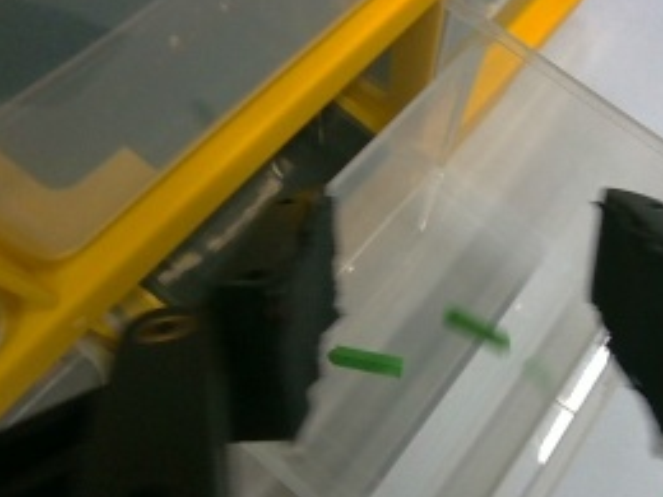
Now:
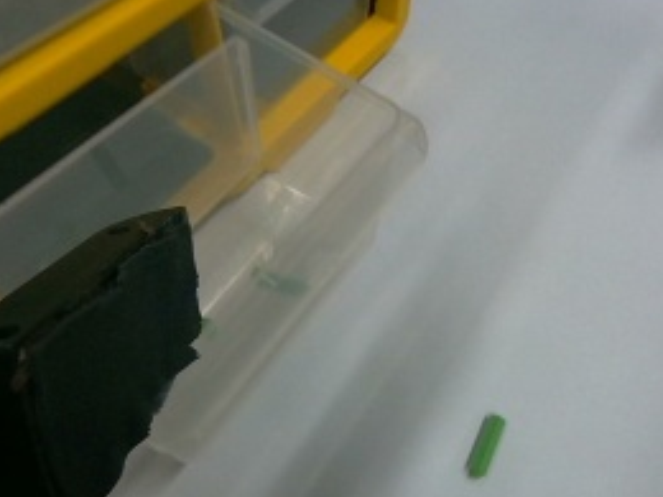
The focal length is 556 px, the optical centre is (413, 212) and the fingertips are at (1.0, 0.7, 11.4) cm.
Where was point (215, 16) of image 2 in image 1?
[443, 6]
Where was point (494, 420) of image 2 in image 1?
out of view
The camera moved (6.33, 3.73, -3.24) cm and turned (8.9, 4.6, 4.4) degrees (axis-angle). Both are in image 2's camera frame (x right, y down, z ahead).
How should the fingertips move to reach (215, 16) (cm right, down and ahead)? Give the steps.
Same point in image 1: (443, 6)
Lens distortion: small
With the camera's turn undone = (443, 6) rotated by (-8.9, -4.6, -4.4) degrees = (386, 100)
Shift in x = 386 − 215 = 171 px
Pixels from centre = 386 − 413 = -27 px
Depth = (focal length × move right − pixels from centre × move ahead) ÷ shift = (556 × 6.33 − (-27) × (-3.24)) ÷ 171 = (3519.48 − 87.48) ÷ 171 = 3432 ÷ 171 = 20.1 cm
Right of the camera = (x − centre x) × depth ÷ focal length = (215 − 413) × 20.1 ÷ 556 = -7.2 cm
Down from the camera = (y − centre y) × depth ÷ focal length = (16 − 212) × 20.1 ÷ 556 = -7.1 cm
From the fingertips = (right, down, depth) − fingertips = (-7.2, -7.1, 20.1) − (1.0, 0.7, 11.4) = (-8.2, -7.8, 8.7) cm
Between the fingers? no
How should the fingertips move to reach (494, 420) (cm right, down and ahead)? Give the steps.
Same point in image 1: out of view, so can't triangulate
Depth ≈ 22.5 cm
Right of the camera = (x − centre x) × depth ÷ focal length = (494 − 413) × 22.5 ÷ 556 = 3.3 cm
Down from the camera = (y − centre y) × depth ÷ focal length = (420 − 212) × 22.5 ÷ 556 = 8.4 cm
From the fingertips = (right, down, depth) − fingertips = (3.3, 8.4, 22.5) − (1.0, 0.7, 11.4) = (2.3, 7.7, 11.1) cm
Between the fingers? no
